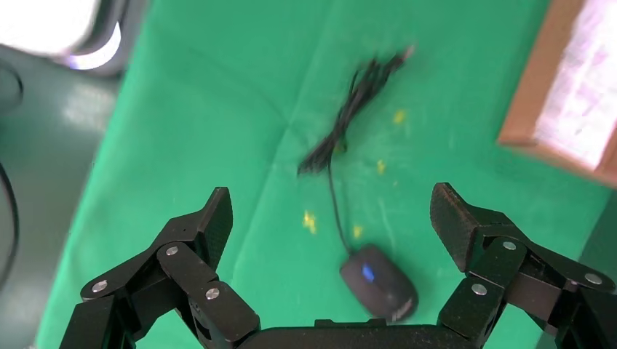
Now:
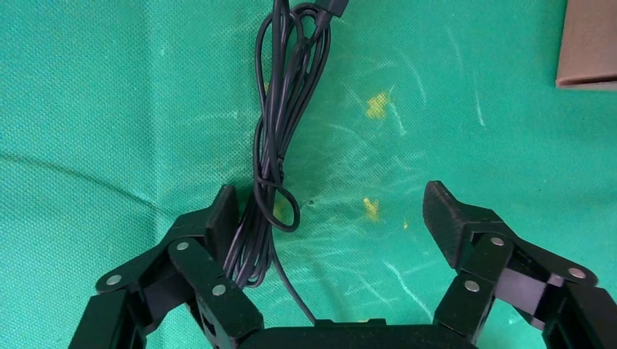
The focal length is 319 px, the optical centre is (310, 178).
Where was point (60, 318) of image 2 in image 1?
[232, 156]
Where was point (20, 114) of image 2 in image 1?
[258, 67]
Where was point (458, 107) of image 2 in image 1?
[440, 133]
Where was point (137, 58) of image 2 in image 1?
[307, 61]
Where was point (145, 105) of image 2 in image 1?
[302, 80]
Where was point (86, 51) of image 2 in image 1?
[290, 52]
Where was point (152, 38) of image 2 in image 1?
[316, 55]
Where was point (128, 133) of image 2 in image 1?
[291, 89]
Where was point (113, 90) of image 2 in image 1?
[293, 70]
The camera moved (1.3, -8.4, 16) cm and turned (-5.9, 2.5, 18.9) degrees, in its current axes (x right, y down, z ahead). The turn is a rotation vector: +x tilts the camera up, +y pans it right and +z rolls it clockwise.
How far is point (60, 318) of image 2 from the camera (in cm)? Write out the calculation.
Match in image 1: (232, 156)
Lens distortion: small
With the camera's turn undone = (232, 156) rotated by (5.9, -2.5, -18.9) degrees = (208, 152)
Shift in y = 152 − 318 = -166 px
Pixels from centre = 152 − 178 = -26 px
Depth = (focal length × move down − pixels from centre × move ahead) / shift = (319 × (-8.4) − (-26) × 16) / (-166) = (-2679.6 − (-416)) / (-166) = -2263.6 / (-166) = 13.6 cm
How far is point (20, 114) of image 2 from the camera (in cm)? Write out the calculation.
Match in image 1: (258, 67)
Lens distortion: small
With the camera's turn undone = (258, 67) rotated by (5.9, -2.5, -18.9) degrees = (201, 55)
Shift in x = 201 − 20 = 181 px
Pixels from centre = 201 − 310 = -109 px
Depth = (focal length × move right − pixels from centre × move ahead) / shift = (319 × 1.3 − (-109) × 16) / 181 = (414.7 − (-1744)) / 181 = 2158.7 / 181 = 11.9 cm
